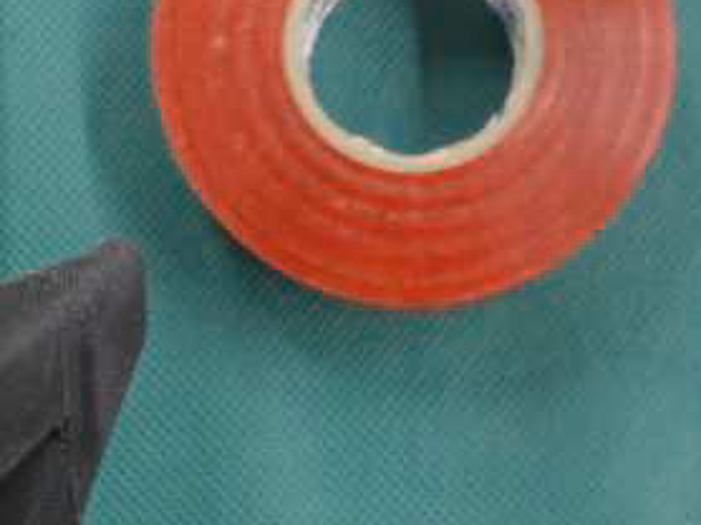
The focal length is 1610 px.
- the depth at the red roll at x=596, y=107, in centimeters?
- About 22.4 cm
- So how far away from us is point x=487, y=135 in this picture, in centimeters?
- About 22.5 cm
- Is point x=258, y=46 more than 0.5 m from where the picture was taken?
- Nope
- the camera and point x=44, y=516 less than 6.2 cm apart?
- Nope
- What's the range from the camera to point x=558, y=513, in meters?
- About 0.236 m
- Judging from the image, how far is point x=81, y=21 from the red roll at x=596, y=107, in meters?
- About 0.080 m
